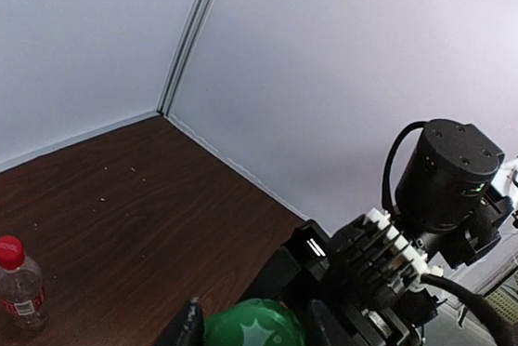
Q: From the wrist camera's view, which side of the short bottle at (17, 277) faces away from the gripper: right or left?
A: Left
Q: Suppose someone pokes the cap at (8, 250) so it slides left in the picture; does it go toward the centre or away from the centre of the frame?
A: Away from the centre
